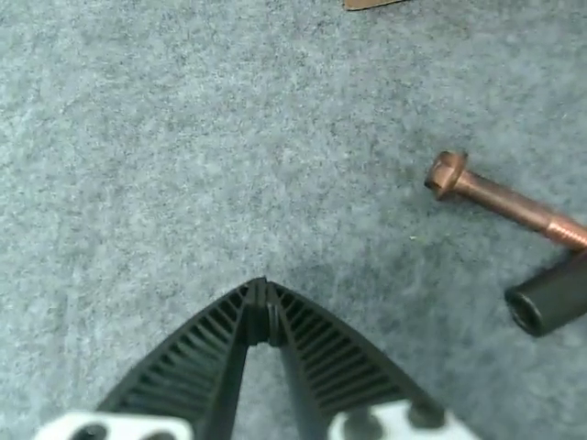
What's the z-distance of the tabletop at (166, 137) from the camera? 18.9 centimetres
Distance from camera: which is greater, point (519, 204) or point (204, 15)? point (204, 15)
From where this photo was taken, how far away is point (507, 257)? 15.7 centimetres
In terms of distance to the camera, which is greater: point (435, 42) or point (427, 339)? point (435, 42)
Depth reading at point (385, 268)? 15.9 centimetres
